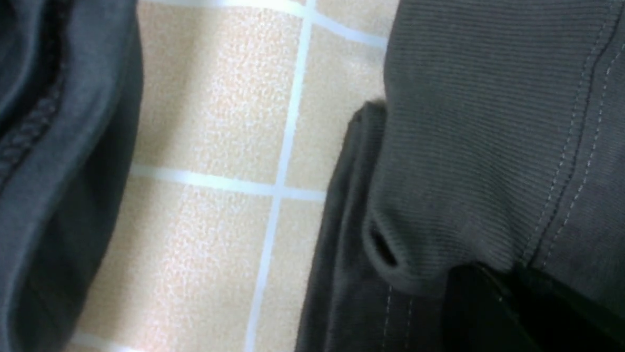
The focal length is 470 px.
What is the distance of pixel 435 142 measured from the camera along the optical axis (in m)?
0.11

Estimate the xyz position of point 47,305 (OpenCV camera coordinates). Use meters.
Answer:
(-0.046, 0.023, 0.083)

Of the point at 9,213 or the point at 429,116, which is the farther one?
the point at 429,116

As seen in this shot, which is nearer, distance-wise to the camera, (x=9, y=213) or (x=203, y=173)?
(x=9, y=213)

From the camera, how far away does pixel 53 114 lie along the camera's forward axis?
79mm

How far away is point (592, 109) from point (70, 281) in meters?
0.11

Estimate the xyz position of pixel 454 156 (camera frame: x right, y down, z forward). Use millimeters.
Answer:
(31, -4, 106)

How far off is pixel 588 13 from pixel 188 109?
9.0cm

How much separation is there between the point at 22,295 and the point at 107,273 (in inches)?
0.77

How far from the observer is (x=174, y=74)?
0.318ft

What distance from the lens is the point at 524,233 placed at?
0.11 m

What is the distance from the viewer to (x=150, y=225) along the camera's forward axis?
9.8cm

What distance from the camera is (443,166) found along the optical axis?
105mm

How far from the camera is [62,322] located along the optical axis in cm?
8.7

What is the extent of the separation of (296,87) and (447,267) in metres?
0.05

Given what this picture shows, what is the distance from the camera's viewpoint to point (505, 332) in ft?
0.29

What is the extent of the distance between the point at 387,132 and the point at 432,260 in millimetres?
30

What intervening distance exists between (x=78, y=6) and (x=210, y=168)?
38mm

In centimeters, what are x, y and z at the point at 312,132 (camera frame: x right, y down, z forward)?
(0.0, -1.0, 10.3)

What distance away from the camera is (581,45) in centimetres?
10.7

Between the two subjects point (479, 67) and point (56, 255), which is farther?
point (479, 67)
